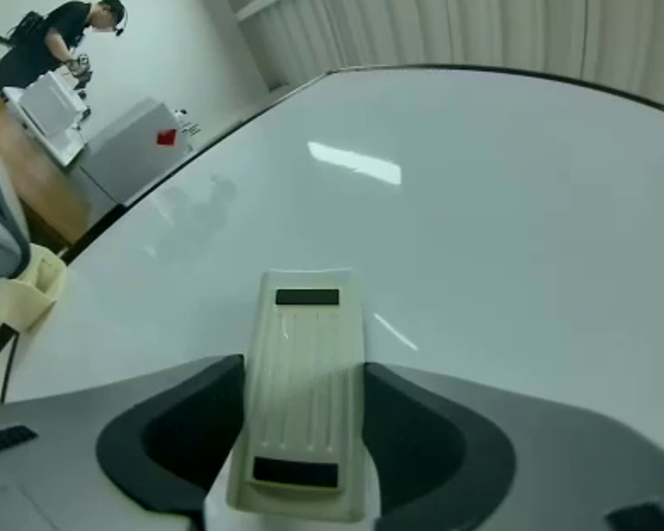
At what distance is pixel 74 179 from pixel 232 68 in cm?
184.5

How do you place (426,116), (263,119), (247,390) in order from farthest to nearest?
1. (263,119)
2. (426,116)
3. (247,390)

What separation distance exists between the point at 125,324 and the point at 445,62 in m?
1.906

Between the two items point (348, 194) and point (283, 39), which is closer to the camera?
point (348, 194)

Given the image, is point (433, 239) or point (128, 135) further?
point (128, 135)

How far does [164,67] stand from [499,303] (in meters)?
2.882

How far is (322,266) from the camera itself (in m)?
0.186

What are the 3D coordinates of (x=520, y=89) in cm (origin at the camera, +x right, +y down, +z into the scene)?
(24.5, -21.5, 24.5)

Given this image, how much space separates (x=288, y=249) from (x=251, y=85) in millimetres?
2951

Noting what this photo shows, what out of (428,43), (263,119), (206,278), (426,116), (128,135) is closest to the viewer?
(206,278)

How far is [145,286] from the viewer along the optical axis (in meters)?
0.243

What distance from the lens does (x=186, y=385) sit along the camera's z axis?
71mm

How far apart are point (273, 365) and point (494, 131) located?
0.275m

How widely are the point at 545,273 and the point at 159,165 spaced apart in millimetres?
2324

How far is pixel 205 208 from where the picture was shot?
0.298 meters

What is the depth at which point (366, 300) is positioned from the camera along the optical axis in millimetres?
159

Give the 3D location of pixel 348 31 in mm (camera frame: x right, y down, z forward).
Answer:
(155, -1744, 1483)

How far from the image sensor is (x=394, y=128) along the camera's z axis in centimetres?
26.9

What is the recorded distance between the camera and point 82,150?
57.27 inches

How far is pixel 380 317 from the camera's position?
0.150 metres

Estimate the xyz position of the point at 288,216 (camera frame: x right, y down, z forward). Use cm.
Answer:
(-4.0, -4.5, 23.2)

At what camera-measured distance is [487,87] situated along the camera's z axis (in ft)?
0.880
